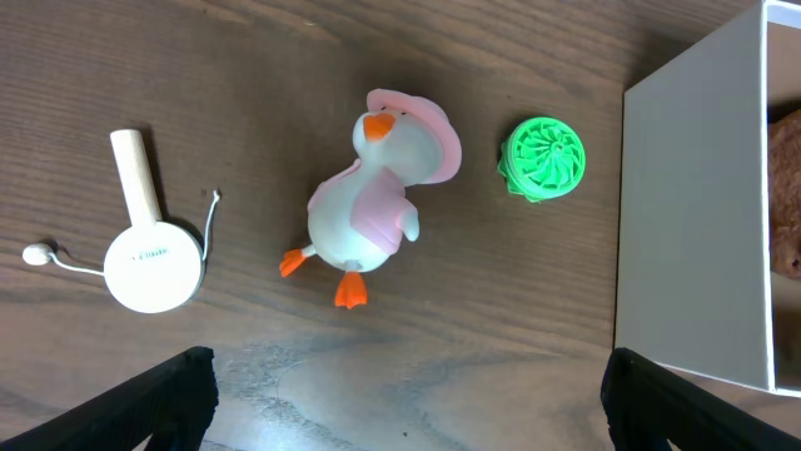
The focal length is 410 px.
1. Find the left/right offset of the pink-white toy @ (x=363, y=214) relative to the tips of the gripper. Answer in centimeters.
2.0 centimeters left
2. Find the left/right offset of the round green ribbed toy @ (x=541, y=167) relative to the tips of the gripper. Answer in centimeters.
8.5 centimeters right
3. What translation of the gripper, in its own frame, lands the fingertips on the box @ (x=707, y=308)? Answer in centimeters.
15.1 centimeters right; 5.2 centimeters down; 9.0 centimeters forward
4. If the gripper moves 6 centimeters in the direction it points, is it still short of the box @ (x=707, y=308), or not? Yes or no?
yes
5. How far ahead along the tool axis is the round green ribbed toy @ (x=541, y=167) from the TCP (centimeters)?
17.1 centimeters
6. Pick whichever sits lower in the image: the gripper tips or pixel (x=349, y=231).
the gripper tips
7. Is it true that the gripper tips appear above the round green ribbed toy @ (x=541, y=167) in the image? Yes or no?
no
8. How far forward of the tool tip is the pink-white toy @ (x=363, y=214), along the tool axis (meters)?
0.116 meters
